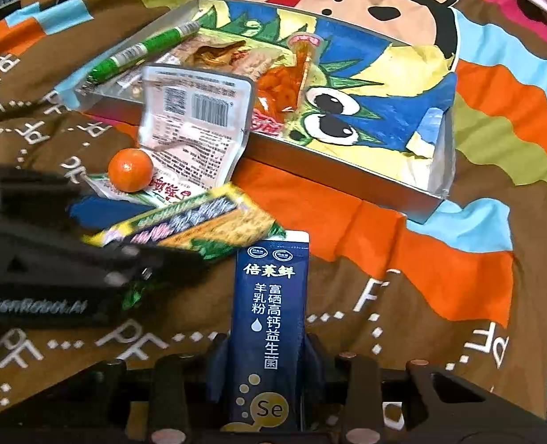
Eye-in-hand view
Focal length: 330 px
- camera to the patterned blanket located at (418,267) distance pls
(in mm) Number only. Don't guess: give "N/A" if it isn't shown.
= 189
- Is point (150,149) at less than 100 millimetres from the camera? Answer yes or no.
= no
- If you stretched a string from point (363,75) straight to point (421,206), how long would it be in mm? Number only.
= 197
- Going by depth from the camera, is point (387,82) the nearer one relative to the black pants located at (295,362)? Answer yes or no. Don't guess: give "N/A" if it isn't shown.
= N/A
